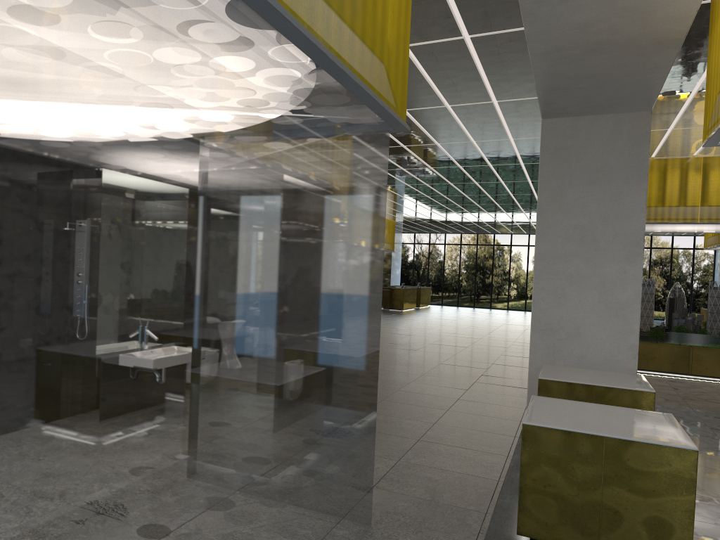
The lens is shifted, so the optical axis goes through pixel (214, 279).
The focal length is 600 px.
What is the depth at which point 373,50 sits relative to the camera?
15.8 ft

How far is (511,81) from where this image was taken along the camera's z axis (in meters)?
10.4

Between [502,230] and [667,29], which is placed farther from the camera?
[502,230]

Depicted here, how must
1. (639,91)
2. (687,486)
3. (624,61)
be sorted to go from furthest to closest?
(639,91), (624,61), (687,486)

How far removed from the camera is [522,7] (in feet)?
20.9

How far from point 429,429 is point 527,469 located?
13.6ft

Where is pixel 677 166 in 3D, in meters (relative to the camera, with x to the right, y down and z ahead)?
(12.43, -3.02, 16.08)

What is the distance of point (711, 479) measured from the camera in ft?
25.4

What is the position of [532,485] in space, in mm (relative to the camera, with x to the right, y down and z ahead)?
(2915, 1894, 5507)

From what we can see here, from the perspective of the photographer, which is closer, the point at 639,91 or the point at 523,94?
the point at 639,91

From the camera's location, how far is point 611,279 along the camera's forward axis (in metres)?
10.3

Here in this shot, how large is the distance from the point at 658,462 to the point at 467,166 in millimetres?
15170

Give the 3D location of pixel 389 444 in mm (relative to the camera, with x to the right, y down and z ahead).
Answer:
(2528, 2391, 8664)

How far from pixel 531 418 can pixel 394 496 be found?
178 centimetres

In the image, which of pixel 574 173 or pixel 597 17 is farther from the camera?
pixel 574 173

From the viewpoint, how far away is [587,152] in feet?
34.2

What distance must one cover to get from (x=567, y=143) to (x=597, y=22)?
4.40 meters

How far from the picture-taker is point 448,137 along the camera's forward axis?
48.8 ft

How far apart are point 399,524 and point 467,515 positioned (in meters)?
0.86

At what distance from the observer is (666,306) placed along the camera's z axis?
19870 mm

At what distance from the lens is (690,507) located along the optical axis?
492cm

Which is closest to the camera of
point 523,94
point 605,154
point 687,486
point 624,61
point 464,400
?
point 687,486

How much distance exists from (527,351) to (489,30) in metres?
15.1
